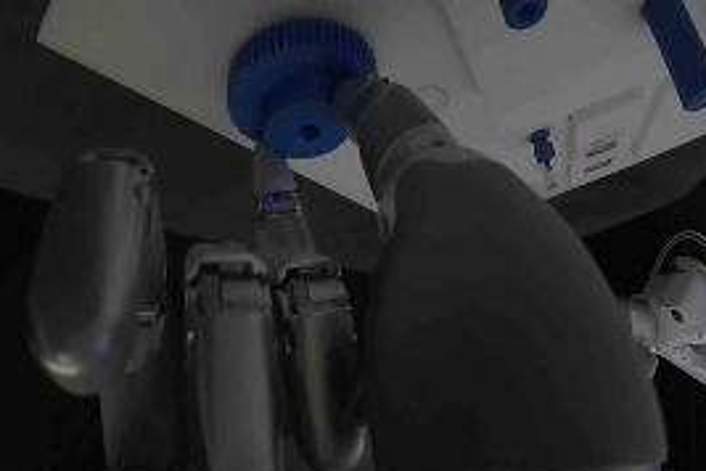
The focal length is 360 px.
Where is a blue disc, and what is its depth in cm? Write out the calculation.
Pixel: (284, 80)
Opposite edges: (235, 55), (332, 98)
Span in pixels = √((332 − 235)² + (98 − 55)²) = 106 px
Actual span ≈ 3.6 cm
Distance from the camera = focal length × actual span ÷ span in pixels = 360 × 3.6 ÷ 106 = 12.2 cm
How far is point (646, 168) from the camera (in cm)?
34.7
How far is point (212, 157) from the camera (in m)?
0.182
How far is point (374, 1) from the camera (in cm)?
11.0
